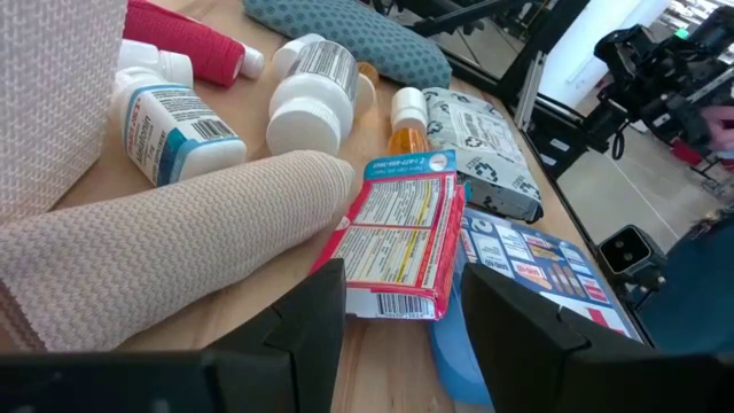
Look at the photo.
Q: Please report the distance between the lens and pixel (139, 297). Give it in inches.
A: 5.4
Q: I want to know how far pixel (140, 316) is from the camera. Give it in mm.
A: 138
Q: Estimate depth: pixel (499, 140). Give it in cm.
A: 41.4
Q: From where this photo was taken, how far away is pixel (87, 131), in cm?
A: 17.4
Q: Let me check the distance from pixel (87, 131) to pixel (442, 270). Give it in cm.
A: 18.0
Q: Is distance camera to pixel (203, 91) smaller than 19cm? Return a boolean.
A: false
